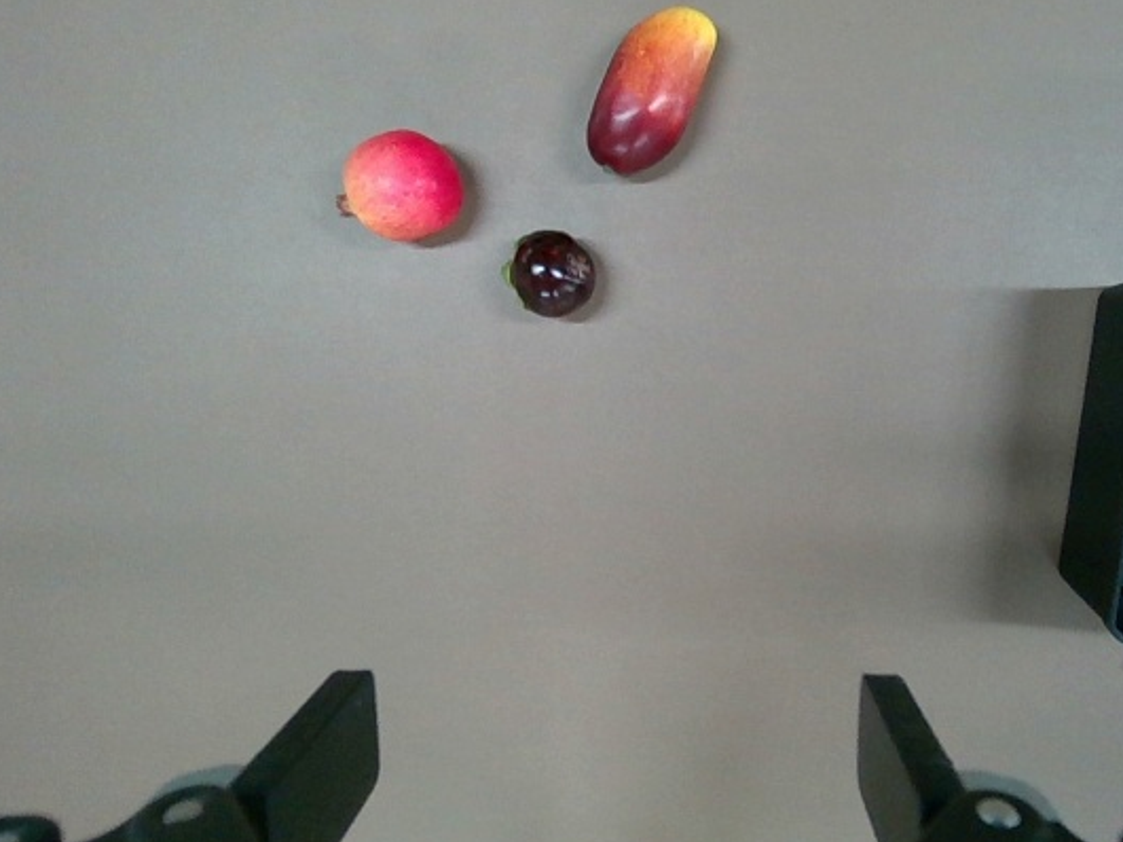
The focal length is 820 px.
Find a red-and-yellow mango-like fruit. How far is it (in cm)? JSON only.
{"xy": [658, 64], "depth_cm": 54.3}
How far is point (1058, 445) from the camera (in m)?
0.608
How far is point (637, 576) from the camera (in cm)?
63.4
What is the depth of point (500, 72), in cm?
60.1
